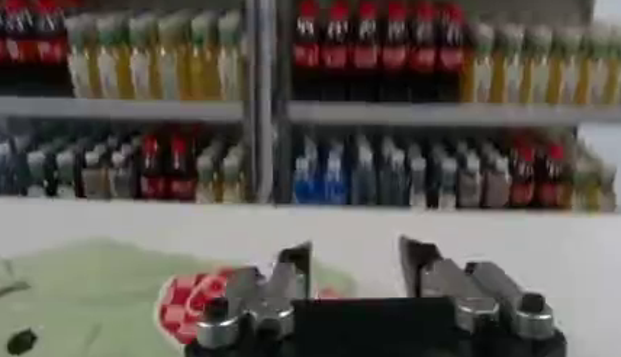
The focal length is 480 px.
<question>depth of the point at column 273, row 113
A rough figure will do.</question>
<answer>It's roughly 1139 mm from the lens.</answer>
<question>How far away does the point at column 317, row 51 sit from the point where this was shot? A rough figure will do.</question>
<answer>Close to 1169 mm.</answer>
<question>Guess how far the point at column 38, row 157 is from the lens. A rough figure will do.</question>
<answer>1294 mm or so.</answer>
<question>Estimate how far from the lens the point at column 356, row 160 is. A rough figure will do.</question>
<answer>1266 mm from the camera.</answer>
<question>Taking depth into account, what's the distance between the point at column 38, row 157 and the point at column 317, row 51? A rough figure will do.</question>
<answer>773 mm or so.</answer>
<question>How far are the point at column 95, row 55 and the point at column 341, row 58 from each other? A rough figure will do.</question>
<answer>approx 605 mm</answer>
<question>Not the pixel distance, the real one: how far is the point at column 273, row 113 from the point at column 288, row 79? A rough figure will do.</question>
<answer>About 101 mm apart.</answer>
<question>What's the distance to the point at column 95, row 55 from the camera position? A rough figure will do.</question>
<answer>It's 1205 mm away.</answer>
